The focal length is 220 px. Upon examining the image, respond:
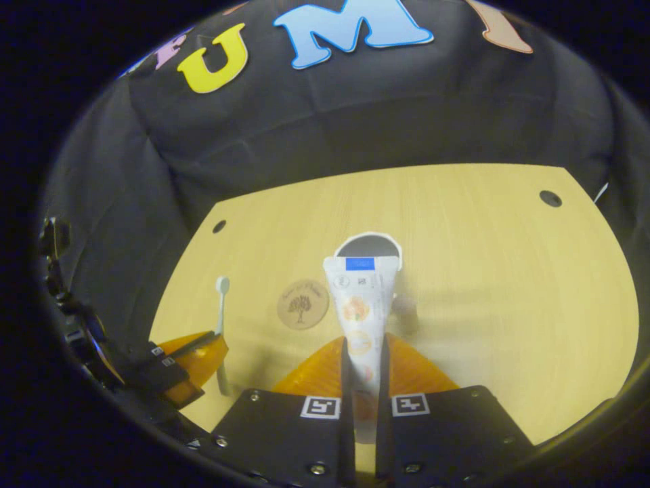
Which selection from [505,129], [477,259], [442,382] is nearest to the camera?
[442,382]

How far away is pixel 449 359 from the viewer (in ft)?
0.663

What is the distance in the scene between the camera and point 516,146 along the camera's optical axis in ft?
1.128

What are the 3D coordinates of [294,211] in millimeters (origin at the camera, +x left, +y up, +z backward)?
(79, 93, -542)

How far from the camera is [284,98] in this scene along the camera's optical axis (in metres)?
0.480

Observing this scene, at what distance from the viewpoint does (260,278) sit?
0.428m

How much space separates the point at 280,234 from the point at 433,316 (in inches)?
14.74

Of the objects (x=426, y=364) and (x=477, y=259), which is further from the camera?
(x=477, y=259)

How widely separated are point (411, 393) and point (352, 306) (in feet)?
0.208

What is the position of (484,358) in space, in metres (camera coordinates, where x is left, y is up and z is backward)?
(-0.190, -0.164, -0.179)

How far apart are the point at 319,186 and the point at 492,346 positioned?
0.565 metres

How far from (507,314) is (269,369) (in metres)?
0.367

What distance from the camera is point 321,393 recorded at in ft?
0.249

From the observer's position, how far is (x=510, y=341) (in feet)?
0.566

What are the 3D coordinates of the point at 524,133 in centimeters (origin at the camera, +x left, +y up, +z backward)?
(-48.4, 33.9, -30.2)

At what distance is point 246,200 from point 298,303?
503 mm

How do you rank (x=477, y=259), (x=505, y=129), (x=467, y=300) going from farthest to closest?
(x=505, y=129), (x=477, y=259), (x=467, y=300)

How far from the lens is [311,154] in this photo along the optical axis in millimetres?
607

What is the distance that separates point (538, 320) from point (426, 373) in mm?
249

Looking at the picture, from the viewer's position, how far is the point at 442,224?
0.340 meters

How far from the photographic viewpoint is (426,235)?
34.0 cm

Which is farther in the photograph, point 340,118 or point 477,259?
point 340,118
